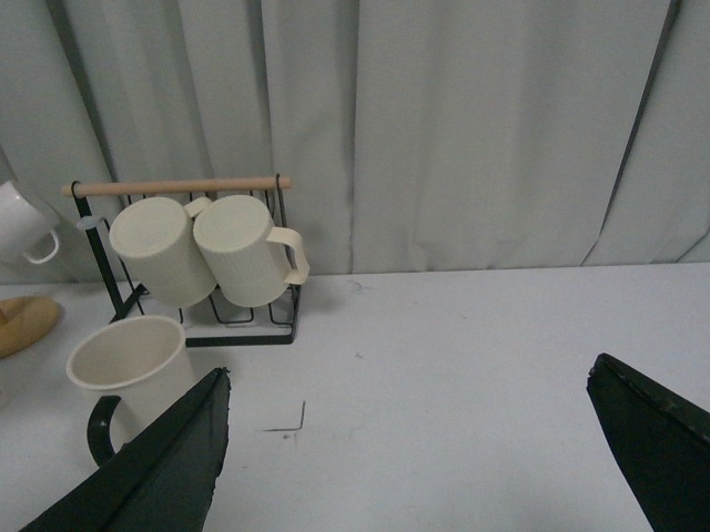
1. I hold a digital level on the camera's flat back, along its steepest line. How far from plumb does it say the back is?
30 degrees.
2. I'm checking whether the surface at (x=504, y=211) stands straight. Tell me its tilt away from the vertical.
9 degrees.
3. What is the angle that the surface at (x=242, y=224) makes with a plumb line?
62 degrees.
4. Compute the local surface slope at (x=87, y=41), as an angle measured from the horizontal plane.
90 degrees.
